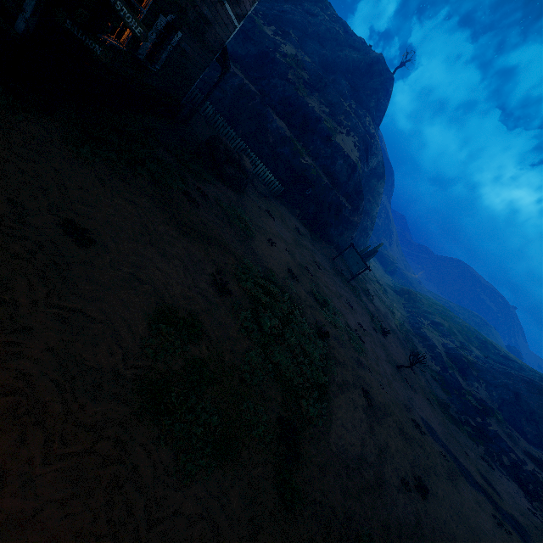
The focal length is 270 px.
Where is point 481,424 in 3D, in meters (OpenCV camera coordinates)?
(16.16, 11.78, 20.89)

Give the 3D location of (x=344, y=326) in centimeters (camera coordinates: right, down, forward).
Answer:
(381, 284, 1411)

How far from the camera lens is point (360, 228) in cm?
4391

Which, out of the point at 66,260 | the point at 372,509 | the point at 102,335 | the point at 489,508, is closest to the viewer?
the point at 102,335

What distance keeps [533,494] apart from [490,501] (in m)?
7.62

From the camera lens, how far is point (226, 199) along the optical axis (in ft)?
40.2

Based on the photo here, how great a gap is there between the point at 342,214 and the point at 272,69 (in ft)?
52.2

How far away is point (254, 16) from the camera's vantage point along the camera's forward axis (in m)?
29.7

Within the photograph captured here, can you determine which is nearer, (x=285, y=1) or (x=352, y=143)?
(x=352, y=143)

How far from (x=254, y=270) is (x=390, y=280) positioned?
62.3 m

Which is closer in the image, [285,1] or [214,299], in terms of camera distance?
[214,299]

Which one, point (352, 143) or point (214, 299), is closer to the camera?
point (214, 299)

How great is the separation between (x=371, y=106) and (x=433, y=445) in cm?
4336

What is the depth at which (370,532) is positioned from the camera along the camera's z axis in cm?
603

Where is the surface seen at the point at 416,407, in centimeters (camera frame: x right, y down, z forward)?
(779, 733, 1462)

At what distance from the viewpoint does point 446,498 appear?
980 cm

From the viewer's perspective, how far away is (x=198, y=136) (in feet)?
50.8

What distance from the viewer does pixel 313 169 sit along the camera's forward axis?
77.5 feet

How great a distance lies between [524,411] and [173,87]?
1517 inches

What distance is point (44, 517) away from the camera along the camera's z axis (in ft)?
8.63

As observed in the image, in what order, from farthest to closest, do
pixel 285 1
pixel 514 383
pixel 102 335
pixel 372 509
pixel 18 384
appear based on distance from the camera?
pixel 285 1, pixel 514 383, pixel 372 509, pixel 102 335, pixel 18 384

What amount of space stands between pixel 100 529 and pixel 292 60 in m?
37.7

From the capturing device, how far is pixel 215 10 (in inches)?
381
